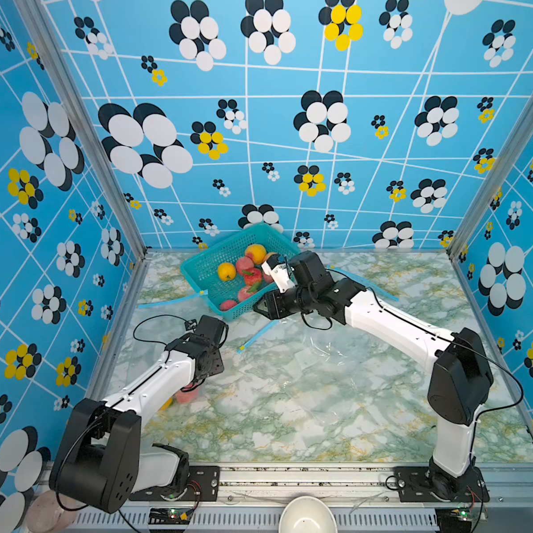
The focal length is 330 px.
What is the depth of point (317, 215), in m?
1.15
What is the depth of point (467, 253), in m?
1.20
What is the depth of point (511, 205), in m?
0.97
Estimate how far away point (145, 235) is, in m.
1.22
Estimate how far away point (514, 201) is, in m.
0.96
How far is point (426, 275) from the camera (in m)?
1.16
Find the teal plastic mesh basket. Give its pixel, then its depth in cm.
(203, 269), 110.4 cm
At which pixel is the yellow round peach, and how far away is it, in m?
(227, 271), 1.102 m
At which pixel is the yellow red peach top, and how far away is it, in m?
(255, 252), 1.142 m
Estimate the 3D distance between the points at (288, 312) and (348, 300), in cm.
18.2
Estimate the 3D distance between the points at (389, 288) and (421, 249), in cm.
27.4
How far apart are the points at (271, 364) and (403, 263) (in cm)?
62.0
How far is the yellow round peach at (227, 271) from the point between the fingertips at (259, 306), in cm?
31.3
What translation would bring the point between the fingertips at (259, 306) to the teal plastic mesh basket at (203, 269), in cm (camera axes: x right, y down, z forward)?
-20.4, -10.4, 27.3
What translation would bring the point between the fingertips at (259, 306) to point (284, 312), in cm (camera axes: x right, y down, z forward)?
6.4, 0.6, -8.1
